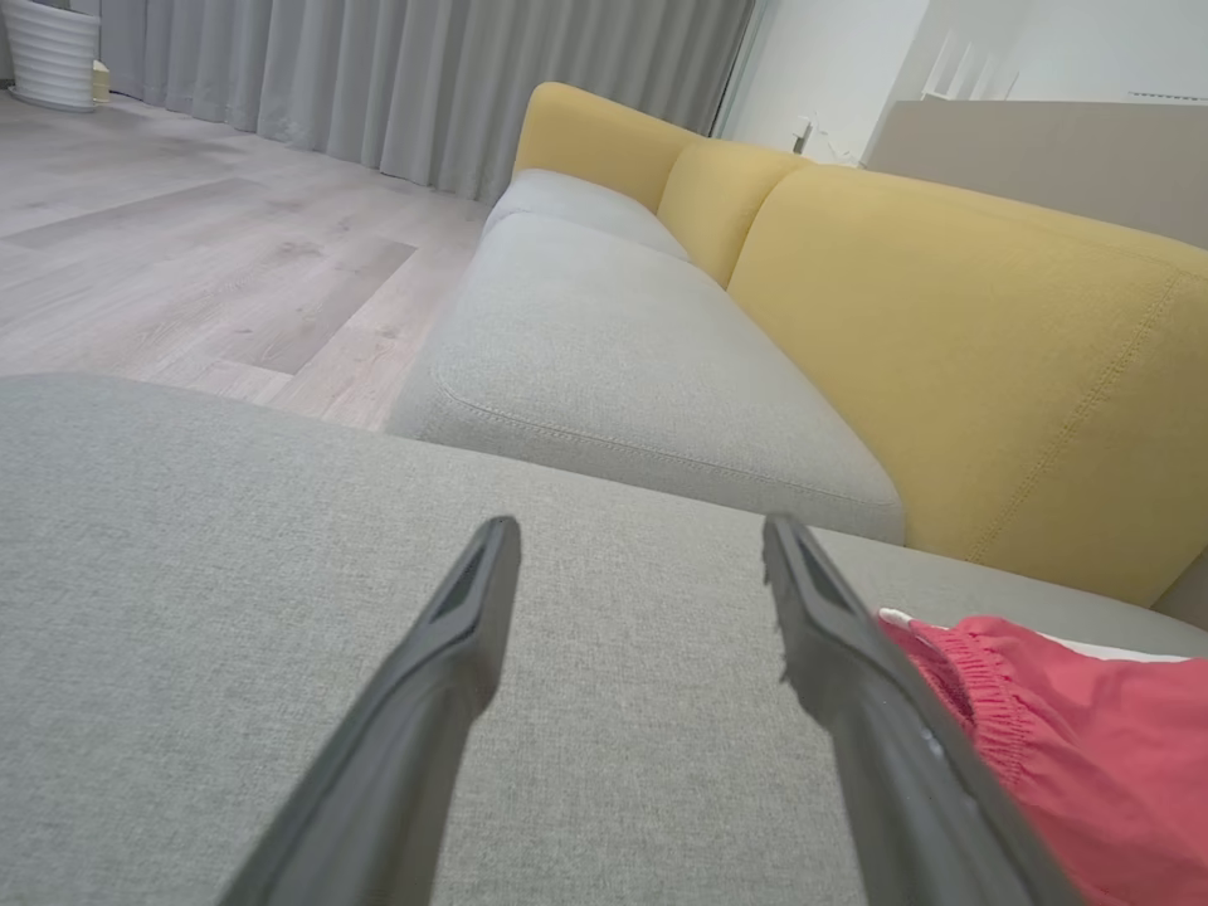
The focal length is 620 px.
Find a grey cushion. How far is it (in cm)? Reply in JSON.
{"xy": [141, 558], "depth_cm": 24.3}
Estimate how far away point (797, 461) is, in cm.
64.9
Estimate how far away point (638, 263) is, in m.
1.193
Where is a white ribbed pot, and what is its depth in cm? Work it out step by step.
Pixel: (52, 33)
Endpoints: (11, 55), (96, 55)
Size in pixels = 96 - 11 = 85 px
True size ≈ 29.3 cm
Depth = focal length * true size / size in pixels = 620 * 29.3 / 85 = 213.7 cm
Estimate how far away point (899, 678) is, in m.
0.071
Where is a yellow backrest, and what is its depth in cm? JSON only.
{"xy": [1065, 369], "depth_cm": 59.2}
